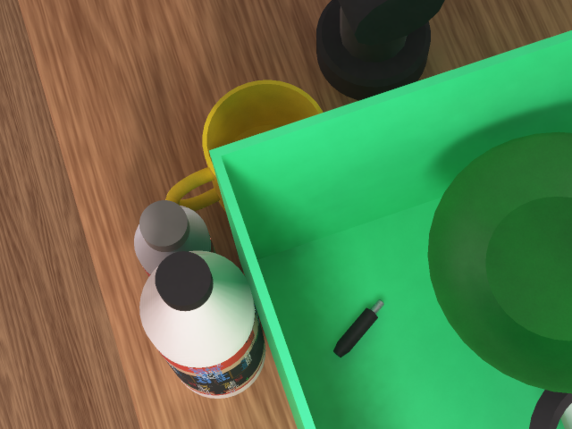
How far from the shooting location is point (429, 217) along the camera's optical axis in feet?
2.656

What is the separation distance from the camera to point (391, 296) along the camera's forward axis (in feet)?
2.600

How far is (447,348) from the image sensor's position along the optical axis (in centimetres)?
78.0

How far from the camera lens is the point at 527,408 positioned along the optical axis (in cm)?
76.5

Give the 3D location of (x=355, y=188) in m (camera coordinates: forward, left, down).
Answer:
(0.726, -0.045, -0.017)

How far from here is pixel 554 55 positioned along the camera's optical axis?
2.053 ft

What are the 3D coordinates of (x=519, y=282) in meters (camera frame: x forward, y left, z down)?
(0.650, -0.137, 0.040)

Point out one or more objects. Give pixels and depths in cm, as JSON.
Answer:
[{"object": "plug", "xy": [357, 330], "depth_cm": 77.5}]

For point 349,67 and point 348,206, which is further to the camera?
point 349,67

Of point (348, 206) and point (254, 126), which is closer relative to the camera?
point (348, 206)

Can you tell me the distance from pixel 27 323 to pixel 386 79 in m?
0.814

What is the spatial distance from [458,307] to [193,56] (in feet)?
1.091

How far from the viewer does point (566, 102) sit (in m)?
0.708

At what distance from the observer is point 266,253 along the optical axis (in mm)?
797

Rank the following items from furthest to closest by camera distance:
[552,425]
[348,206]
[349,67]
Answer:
[349,67]
[348,206]
[552,425]

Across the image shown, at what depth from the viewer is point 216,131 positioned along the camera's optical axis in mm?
787

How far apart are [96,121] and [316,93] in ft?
0.555

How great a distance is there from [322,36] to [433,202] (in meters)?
0.148
